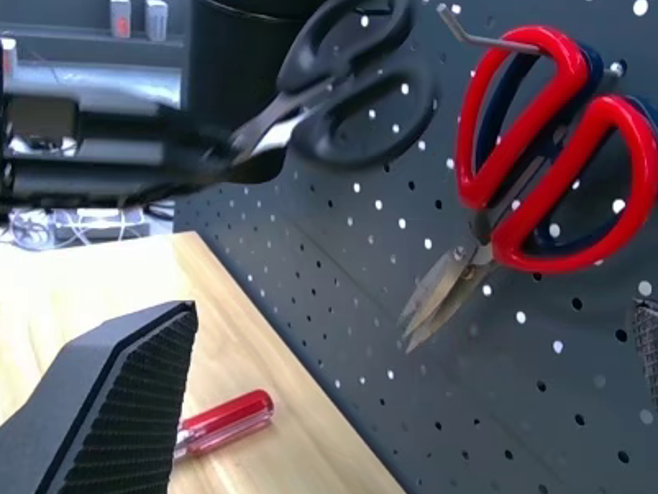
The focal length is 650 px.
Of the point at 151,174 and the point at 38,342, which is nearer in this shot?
the point at 151,174

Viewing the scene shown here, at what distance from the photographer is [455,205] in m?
0.322

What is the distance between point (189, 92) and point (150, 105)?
0.142 metres

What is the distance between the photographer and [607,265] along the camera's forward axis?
252 mm

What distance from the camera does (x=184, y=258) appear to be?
59.9cm

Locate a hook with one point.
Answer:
(466, 36)

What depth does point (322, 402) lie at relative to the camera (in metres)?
0.460

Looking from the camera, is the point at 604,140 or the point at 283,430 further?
the point at 283,430

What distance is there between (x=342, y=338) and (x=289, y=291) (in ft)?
0.244

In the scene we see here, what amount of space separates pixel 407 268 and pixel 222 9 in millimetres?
167

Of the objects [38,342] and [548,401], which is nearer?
[548,401]

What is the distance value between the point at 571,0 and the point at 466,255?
0.109 meters

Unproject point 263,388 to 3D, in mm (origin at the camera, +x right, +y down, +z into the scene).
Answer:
(-47, 101, 464)

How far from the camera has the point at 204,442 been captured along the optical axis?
0.403 meters

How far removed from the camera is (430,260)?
1.137 ft

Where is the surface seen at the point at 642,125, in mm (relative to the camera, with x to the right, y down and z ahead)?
(97, -38, 199)

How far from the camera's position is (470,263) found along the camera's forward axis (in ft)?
0.906

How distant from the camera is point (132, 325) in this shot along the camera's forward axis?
0.288 feet
